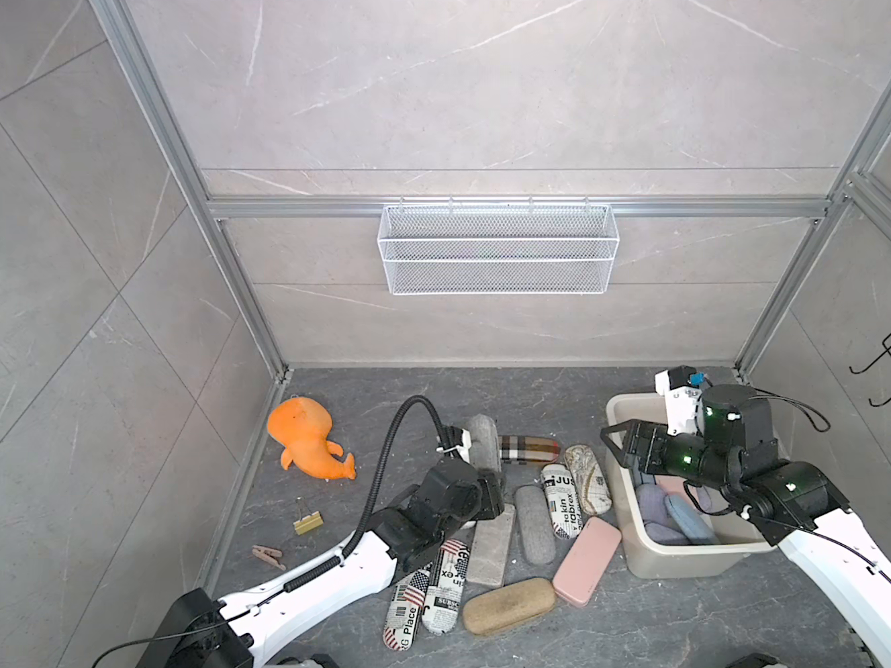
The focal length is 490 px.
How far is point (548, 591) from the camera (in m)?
0.851
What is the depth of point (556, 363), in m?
1.276
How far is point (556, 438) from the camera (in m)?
1.099
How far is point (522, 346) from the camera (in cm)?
122.0
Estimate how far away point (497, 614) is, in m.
0.819
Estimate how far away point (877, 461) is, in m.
0.863
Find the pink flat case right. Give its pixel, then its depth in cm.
(591, 551), 90.2 cm
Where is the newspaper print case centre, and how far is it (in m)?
(567, 517), 0.933 m
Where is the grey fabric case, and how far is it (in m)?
(538, 538), 0.904 m
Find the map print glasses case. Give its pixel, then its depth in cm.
(593, 491), 97.0 cm
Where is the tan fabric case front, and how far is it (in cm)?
(481, 611), 82.5 cm
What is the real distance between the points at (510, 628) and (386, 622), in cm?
21.0
